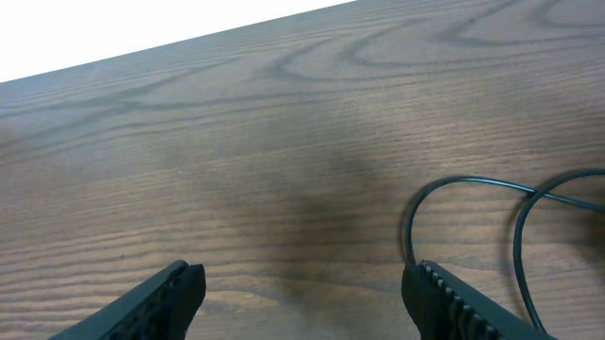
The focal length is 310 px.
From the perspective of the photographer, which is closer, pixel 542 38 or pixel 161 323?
pixel 161 323

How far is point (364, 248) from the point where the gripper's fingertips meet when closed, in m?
0.155

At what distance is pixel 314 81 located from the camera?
0.337 metres

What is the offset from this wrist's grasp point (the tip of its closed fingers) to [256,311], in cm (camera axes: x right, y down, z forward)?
(-3.6, 7.3, 13.7)

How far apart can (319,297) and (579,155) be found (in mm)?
236

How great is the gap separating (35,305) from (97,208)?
0.094 metres

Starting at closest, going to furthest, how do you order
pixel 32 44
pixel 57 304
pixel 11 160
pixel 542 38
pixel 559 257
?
pixel 559 257, pixel 57 304, pixel 542 38, pixel 11 160, pixel 32 44

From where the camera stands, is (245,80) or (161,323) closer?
(161,323)

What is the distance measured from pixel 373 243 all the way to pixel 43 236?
321 mm

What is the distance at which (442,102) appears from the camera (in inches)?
11.53

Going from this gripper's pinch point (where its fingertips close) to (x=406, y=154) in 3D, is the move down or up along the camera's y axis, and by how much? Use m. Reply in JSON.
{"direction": "up", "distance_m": 0.048}

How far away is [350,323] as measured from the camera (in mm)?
217

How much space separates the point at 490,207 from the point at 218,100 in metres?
0.289

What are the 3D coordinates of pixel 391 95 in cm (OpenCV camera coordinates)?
(8.7, -7.5, 30.8)

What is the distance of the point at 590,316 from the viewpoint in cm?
19.4

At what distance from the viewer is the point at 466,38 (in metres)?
0.327

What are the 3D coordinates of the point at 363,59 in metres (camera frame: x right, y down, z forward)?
(0.065, -0.124, 0.340)

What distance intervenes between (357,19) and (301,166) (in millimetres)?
213

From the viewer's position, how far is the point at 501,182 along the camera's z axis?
243mm

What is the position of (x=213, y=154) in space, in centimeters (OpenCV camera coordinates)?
(-9.4, -1.6, 31.4)

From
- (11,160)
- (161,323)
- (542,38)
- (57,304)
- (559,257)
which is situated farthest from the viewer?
(11,160)

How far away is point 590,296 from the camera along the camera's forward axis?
0.199 m

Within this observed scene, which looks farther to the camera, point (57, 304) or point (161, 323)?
point (57, 304)

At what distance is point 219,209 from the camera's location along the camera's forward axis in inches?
11.06

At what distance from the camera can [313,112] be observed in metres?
0.316

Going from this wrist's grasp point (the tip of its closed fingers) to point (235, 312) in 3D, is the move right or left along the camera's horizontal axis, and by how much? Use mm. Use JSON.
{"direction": "left", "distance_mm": 52}

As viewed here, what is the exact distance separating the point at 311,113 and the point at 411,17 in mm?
175
